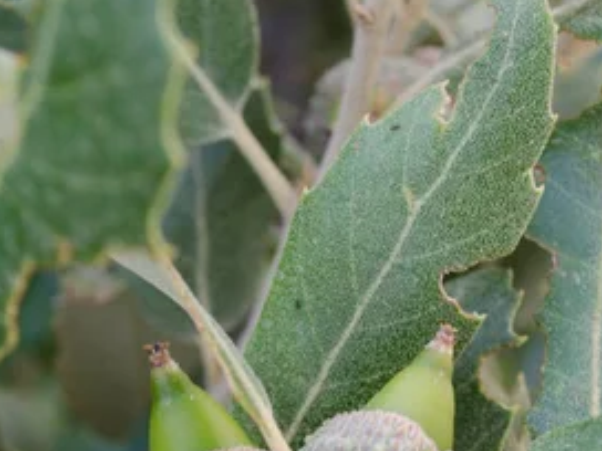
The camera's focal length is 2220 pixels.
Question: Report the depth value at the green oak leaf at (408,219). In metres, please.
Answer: 0.239 metres

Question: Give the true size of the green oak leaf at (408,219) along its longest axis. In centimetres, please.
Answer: 5.3 centimetres

